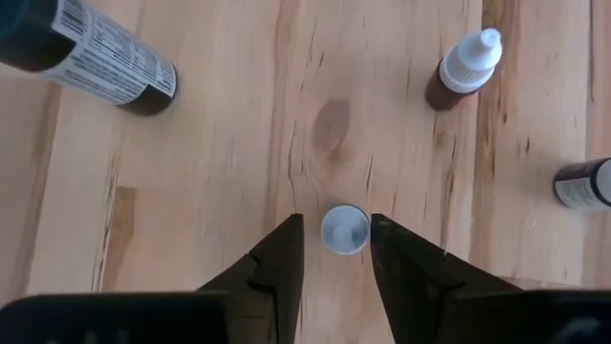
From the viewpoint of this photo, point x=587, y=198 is 11.4 centimetres away.
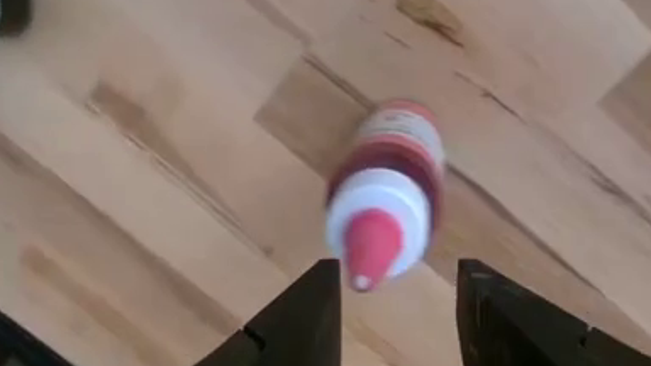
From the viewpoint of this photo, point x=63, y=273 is 29.0 centimetres away.
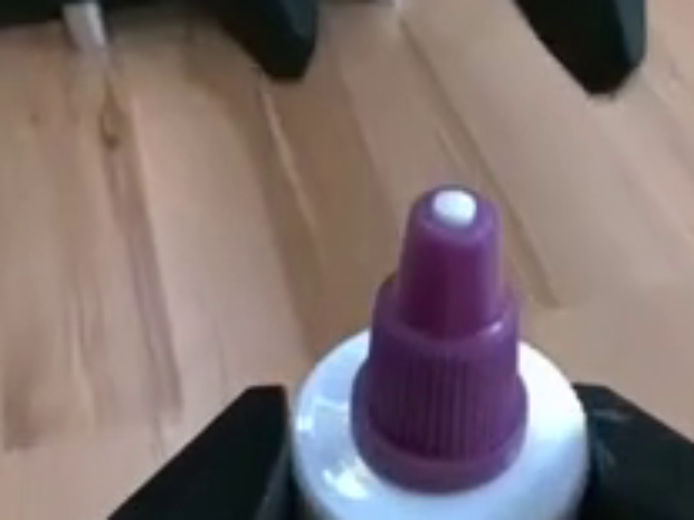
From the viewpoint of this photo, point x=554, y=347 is 27.5 centimetres away.
